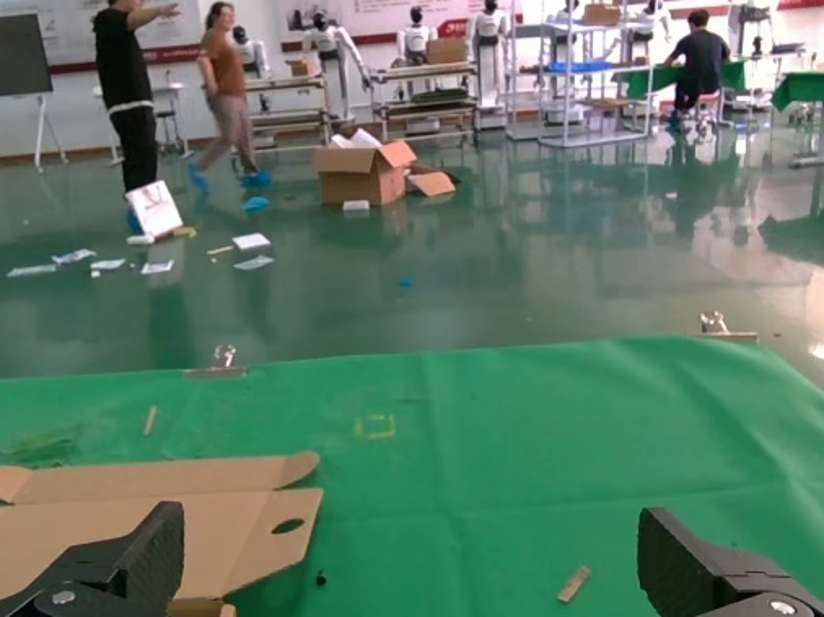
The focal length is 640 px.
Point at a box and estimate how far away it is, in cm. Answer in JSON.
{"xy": [354, 175], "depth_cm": 435.9}
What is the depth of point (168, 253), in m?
3.951
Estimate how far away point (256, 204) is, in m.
5.001
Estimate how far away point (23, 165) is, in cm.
741.3
